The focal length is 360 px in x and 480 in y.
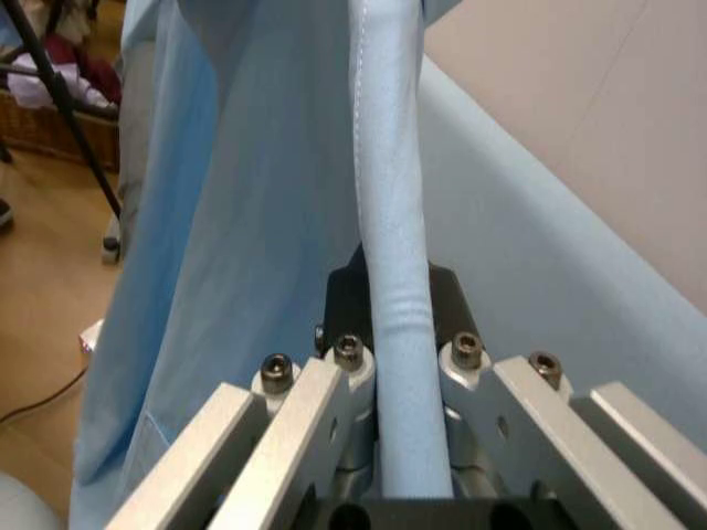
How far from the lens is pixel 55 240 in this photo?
1226mm

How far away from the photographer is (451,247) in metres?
0.77

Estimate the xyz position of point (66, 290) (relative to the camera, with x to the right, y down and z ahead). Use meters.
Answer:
(-0.897, 0.057, 1.131)

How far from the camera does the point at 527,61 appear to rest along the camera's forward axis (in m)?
0.74

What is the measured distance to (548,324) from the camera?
0.58m

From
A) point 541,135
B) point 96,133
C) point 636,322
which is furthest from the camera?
point 96,133

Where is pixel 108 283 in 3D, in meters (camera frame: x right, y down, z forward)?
(-0.795, 0.040, 1.178)

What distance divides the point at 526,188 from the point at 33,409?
47.96 inches

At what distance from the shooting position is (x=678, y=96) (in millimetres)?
528

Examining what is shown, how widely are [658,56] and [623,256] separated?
0.24m

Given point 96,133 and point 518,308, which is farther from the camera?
point 96,133

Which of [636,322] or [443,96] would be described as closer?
[636,322]

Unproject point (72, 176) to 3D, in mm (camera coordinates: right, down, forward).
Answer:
(-1103, -271, 1418)

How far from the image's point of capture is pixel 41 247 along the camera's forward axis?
119.6cm

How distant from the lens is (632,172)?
0.59m

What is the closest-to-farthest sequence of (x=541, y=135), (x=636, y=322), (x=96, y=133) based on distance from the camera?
1. (x=636, y=322)
2. (x=541, y=135)
3. (x=96, y=133)

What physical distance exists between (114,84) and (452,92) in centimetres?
136.9

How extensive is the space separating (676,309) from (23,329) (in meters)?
1.48

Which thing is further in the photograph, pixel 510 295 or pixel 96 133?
pixel 96 133

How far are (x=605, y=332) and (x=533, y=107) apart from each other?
38.5 centimetres

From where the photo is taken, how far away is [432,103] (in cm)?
82.5

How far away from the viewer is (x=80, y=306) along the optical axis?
43.82 inches
